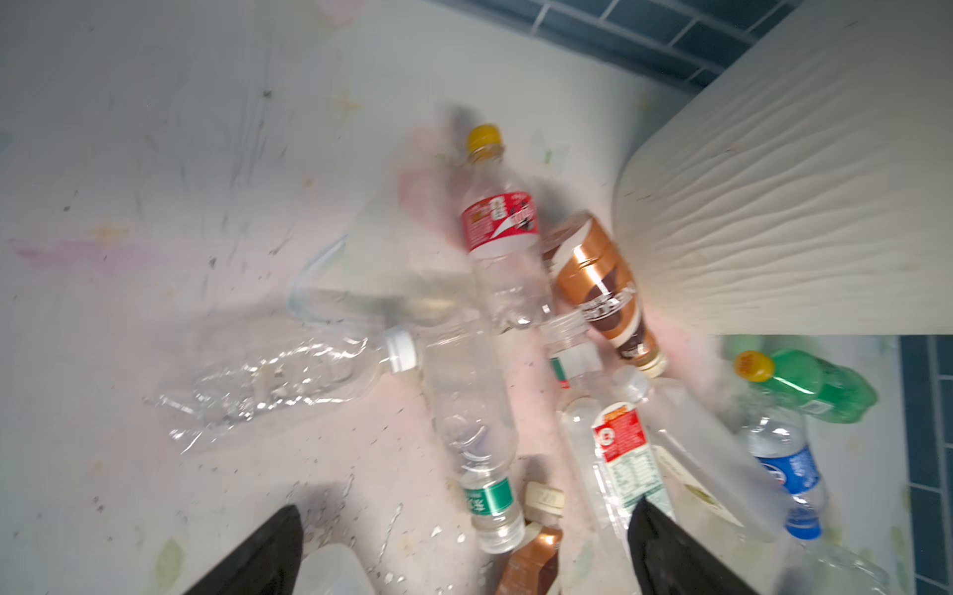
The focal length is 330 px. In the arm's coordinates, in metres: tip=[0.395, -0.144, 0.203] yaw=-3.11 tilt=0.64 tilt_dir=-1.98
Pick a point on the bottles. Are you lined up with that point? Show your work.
Bottles: pixel (482, 464)
Going straight down, the gripper lands at: (389, 416)
Gap right in the picture ≈ 0.062 m
Gap up in the picture ≈ -0.029 m
Picture right, in the arm's axes = (cos(yaw), sin(yaw)) = (cos(-3.11), sin(-3.11)) = (-1.000, -0.032)
Picture up, in the arm's axes = (-sin(yaw), cos(yaw)) = (0.032, -1.000)
Move = gap right × picture right + gap up × picture up = 0.062 × (-1.000, -0.032) + (-0.029) × (0.032, -1.000) = (-0.063, 0.027) m
Target = tip + move = (0.395, -0.144) + (-0.063, 0.027) = (0.332, -0.117) m
Distance to move = √((-0.063)² + 0.027²) = 0.069 m
Lined up (within 0.02 m)? 0.069 ≥ 0.02, so no
